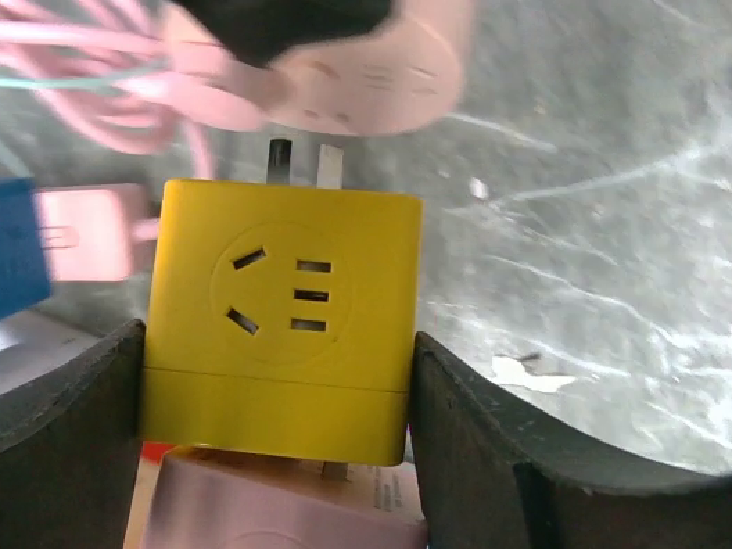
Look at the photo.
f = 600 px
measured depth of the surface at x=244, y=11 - 14.8cm
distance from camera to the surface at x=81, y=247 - 28.0cm
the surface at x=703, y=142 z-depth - 23.1cm
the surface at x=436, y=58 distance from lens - 17.7cm
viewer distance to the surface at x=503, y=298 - 26.1cm
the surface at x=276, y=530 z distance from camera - 11.4cm
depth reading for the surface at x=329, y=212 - 12.8cm
